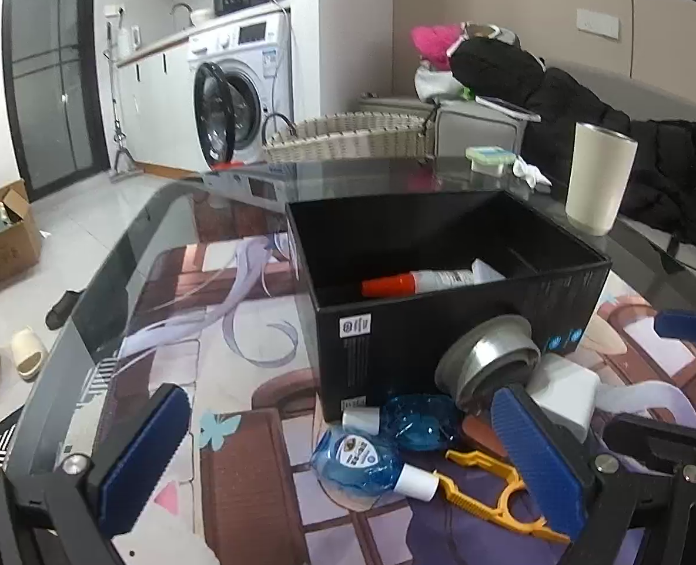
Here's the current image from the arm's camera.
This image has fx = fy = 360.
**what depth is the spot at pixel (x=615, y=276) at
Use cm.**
29.6 centimetres.

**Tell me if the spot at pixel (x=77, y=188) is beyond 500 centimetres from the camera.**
No.

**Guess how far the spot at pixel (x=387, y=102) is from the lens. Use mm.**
1168 millimetres.

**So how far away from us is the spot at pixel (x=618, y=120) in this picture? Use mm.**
744 millimetres.

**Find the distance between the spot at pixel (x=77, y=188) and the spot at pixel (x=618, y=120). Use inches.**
119.8 inches.

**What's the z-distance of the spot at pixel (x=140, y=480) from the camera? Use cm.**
6.8 centimetres.

